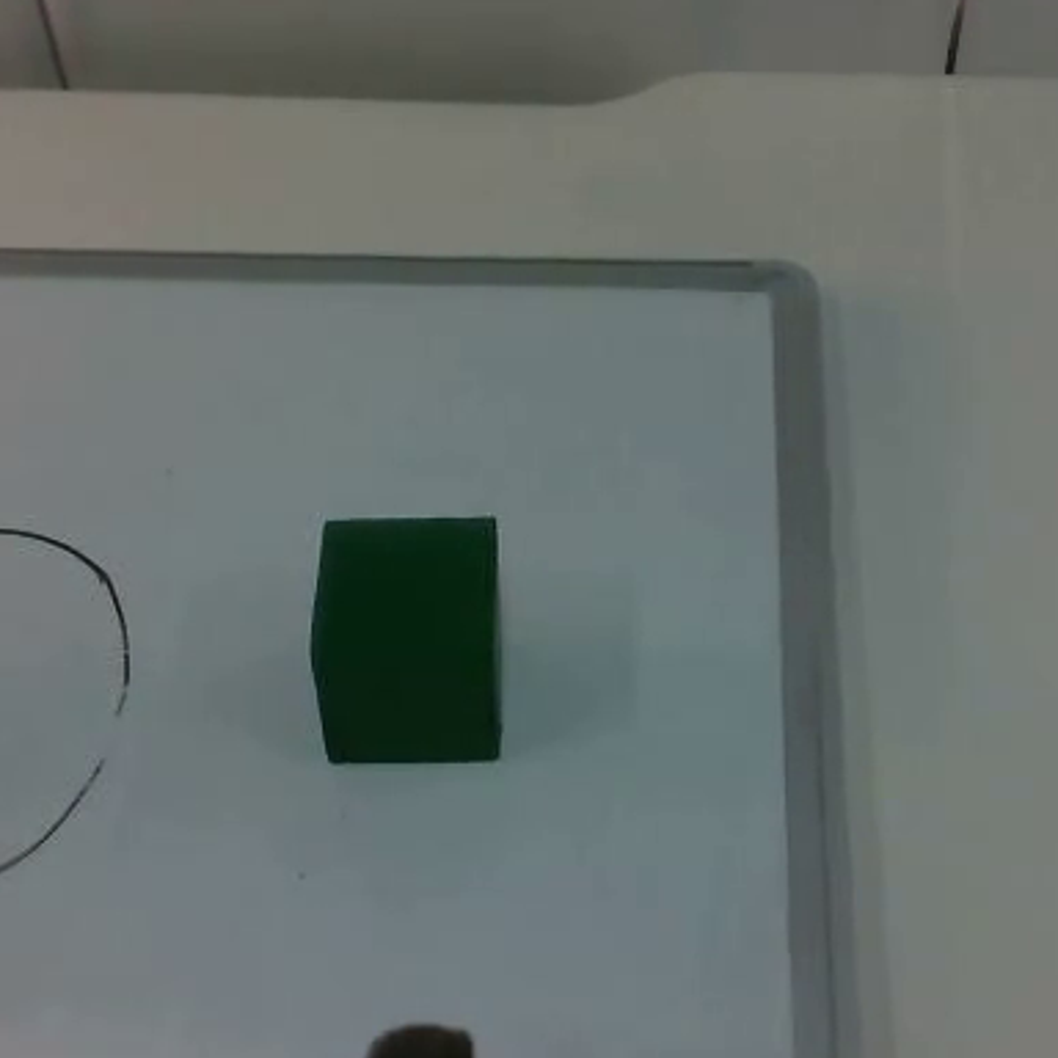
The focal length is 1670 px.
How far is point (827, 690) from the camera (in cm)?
48.4
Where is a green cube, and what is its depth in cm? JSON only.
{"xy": [403, 632], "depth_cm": 43.6}
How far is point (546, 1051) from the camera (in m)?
0.410
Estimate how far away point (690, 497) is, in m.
0.538
